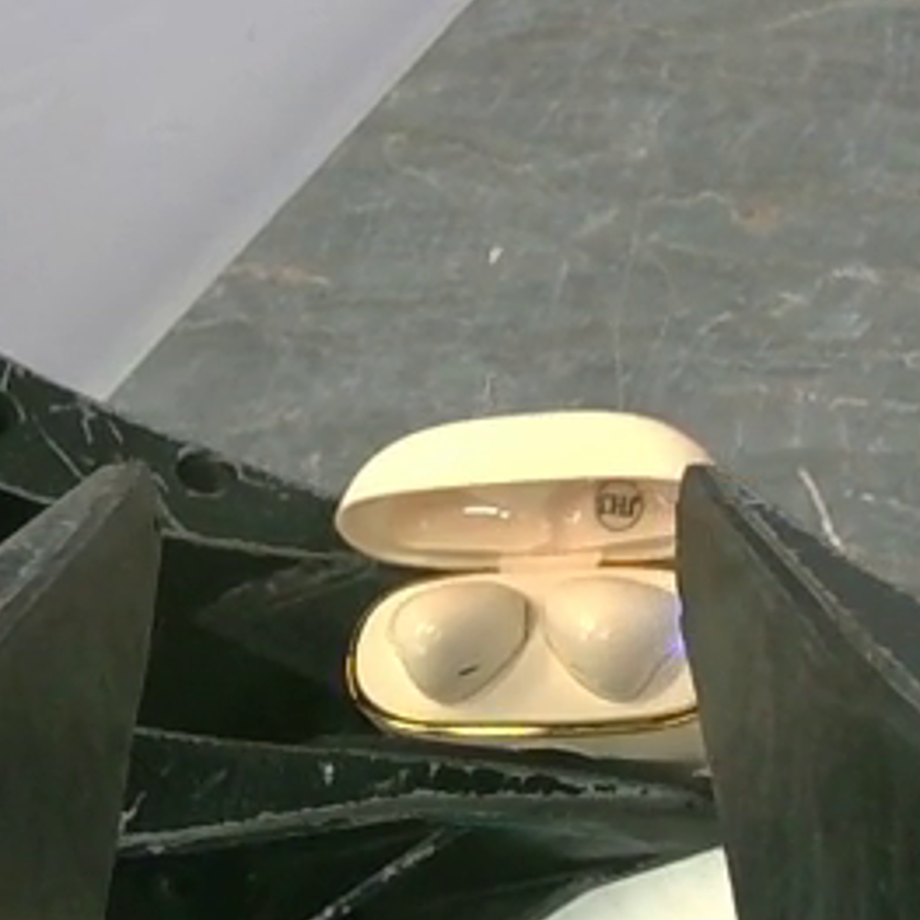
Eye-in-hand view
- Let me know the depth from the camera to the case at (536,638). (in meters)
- 0.173 meters
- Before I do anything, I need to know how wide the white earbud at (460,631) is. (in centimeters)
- 1.6 centimeters
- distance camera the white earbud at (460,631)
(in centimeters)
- 17.3 centimeters
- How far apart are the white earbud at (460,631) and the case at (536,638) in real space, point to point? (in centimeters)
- 1.0 centimeters
